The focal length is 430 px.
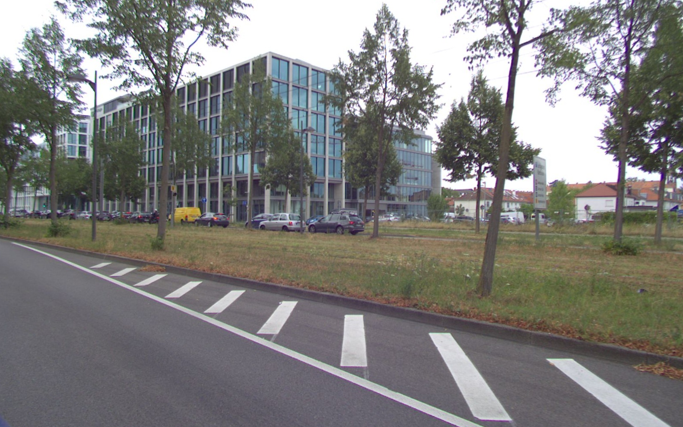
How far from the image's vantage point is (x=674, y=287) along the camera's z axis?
7.70 metres

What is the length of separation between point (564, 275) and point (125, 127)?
40.5 m

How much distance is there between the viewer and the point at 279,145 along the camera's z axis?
89.3 feet

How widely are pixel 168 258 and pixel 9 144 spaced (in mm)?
24378

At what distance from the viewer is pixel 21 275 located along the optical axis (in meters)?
9.41

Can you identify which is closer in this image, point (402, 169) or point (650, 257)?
point (650, 257)

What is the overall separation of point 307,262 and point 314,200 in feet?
199

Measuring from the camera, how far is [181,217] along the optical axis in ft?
151

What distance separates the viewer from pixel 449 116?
29.2m

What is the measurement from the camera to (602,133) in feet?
85.5

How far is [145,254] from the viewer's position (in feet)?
38.1

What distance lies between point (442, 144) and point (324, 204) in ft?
137

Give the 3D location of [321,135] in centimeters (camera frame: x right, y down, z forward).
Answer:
(-331, -1248, 7036)

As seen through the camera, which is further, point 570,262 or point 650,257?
point 650,257

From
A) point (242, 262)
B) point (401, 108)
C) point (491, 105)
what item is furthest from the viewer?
point (491, 105)

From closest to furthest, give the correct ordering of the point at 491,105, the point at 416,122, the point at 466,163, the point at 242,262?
the point at 242,262 < the point at 416,122 < the point at 491,105 < the point at 466,163

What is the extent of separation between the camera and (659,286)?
7.82 metres

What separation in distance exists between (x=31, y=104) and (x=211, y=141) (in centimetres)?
1639

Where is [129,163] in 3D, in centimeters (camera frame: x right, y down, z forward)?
(-2031, -467, 4034)

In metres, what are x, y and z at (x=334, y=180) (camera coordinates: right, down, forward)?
(-1.18, -5.36, 72.26)

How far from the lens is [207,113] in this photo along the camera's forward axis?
2862 inches

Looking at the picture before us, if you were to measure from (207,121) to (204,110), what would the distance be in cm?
189

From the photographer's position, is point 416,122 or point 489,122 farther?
point 489,122
